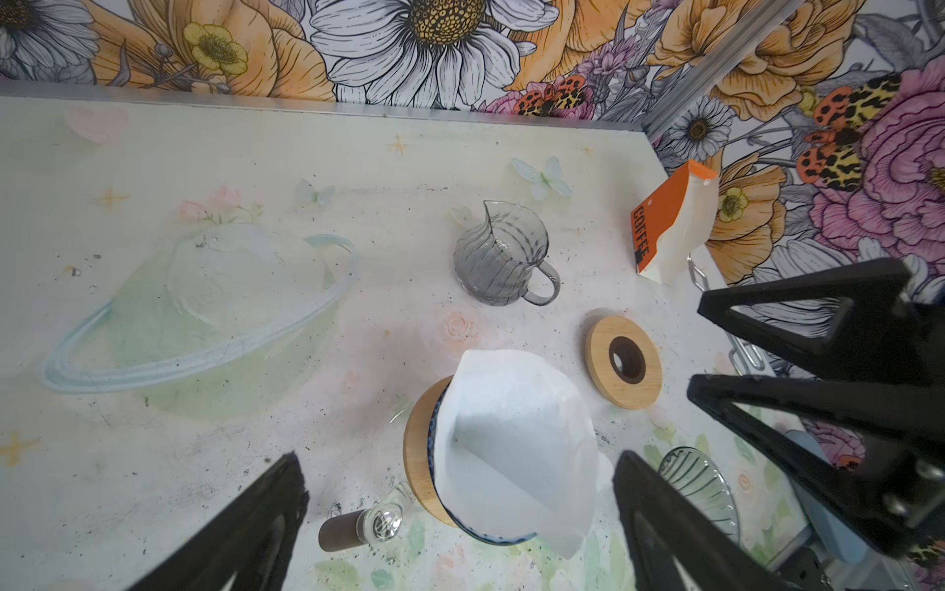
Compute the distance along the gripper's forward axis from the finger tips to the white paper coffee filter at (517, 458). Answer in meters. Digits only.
0.090
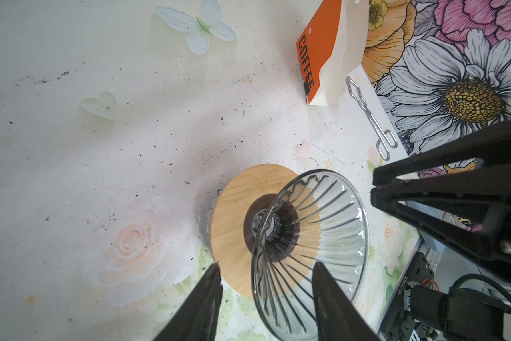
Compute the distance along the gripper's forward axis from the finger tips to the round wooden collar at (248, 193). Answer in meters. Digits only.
0.093
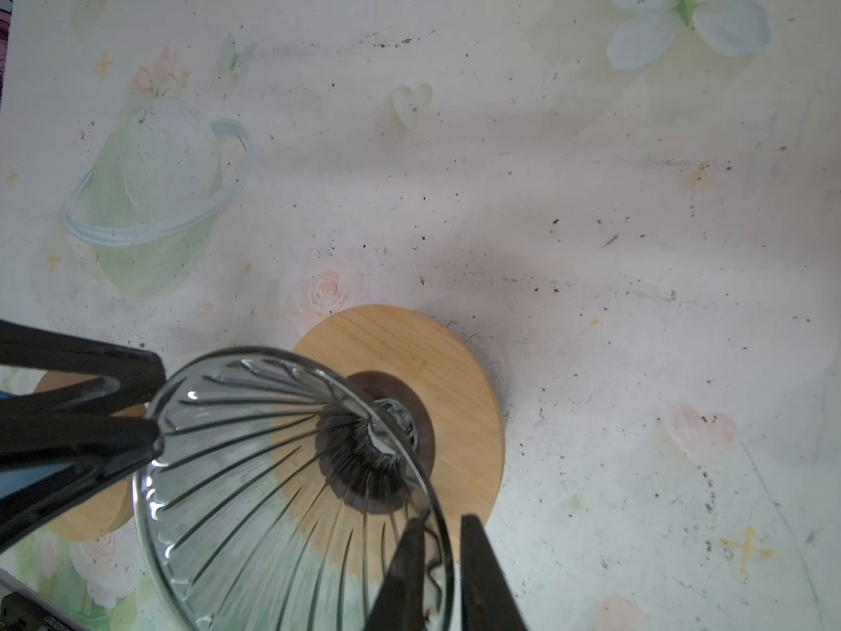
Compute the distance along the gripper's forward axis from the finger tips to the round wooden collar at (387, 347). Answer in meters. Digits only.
0.082
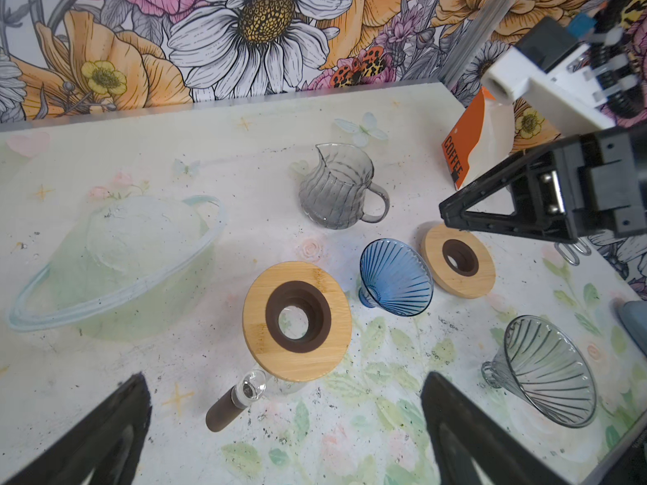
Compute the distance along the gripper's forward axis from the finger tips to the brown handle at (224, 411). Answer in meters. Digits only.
0.094
